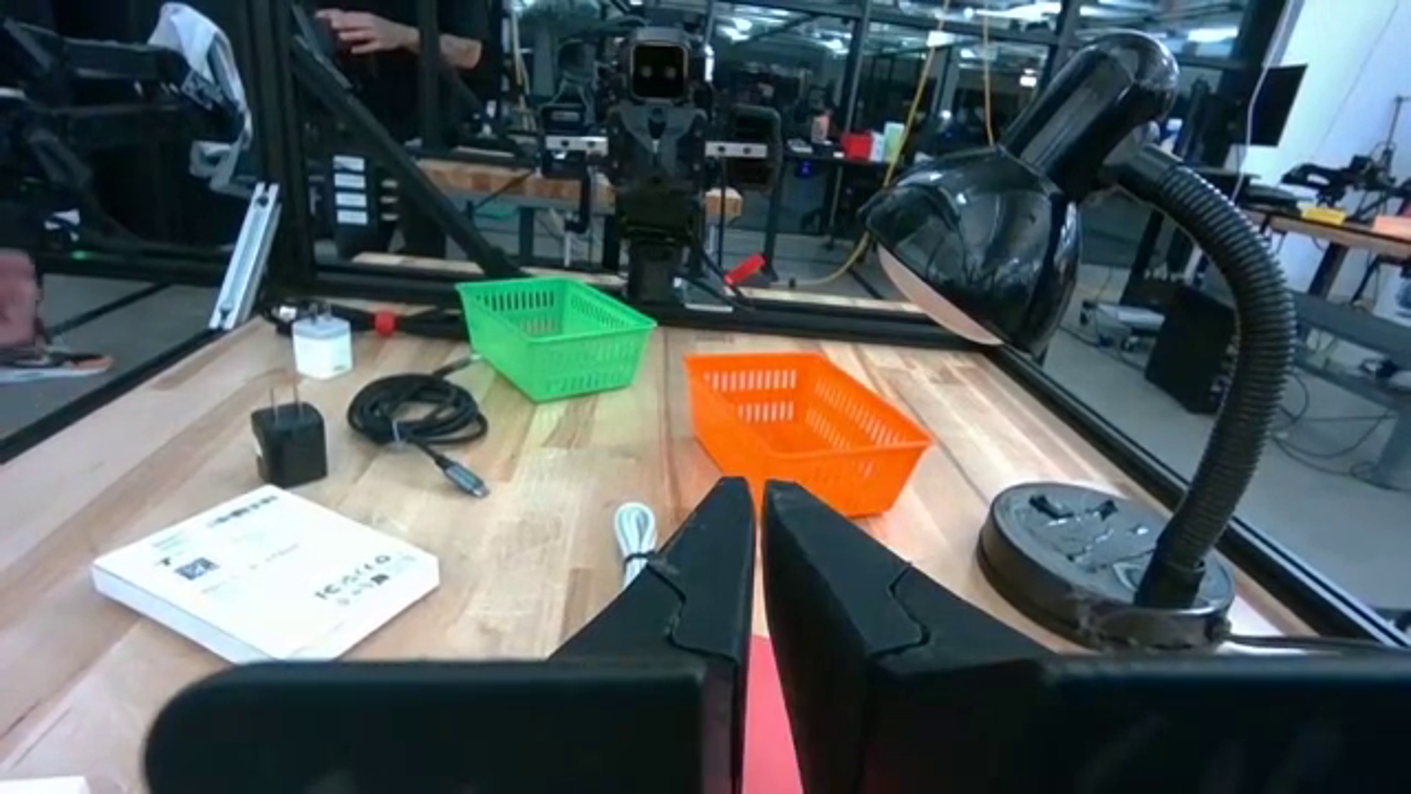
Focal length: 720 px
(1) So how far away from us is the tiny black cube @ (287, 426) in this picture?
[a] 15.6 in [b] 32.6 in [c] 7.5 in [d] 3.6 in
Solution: [a] 15.6 in
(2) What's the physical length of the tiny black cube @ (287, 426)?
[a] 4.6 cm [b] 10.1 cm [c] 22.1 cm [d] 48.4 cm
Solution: [a] 4.6 cm
